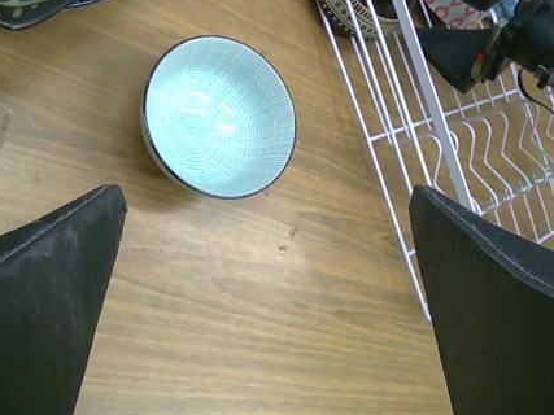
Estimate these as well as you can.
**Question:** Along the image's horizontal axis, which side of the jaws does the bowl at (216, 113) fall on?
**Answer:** left

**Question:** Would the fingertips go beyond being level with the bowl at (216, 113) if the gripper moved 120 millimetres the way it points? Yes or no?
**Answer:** no

